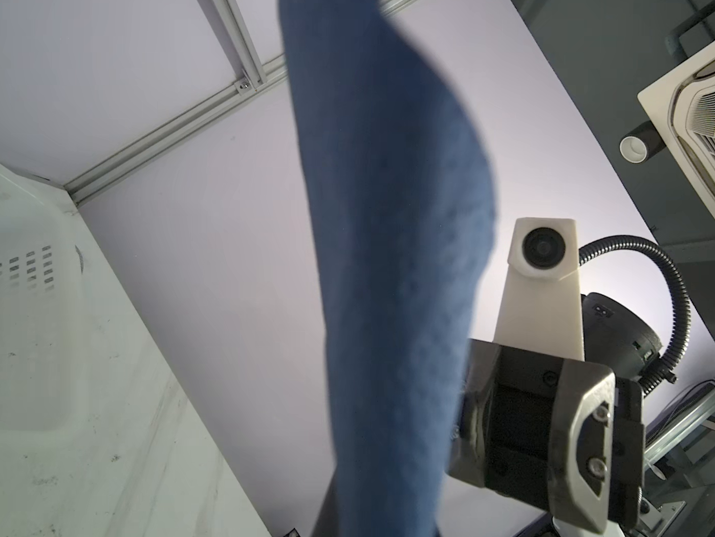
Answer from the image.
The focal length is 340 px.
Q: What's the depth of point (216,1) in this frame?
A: roughly 47 cm
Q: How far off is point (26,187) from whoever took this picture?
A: roughly 37 cm
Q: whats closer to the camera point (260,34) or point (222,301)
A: point (260,34)
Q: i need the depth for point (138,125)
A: roughly 64 cm
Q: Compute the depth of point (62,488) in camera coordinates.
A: roughly 35 cm
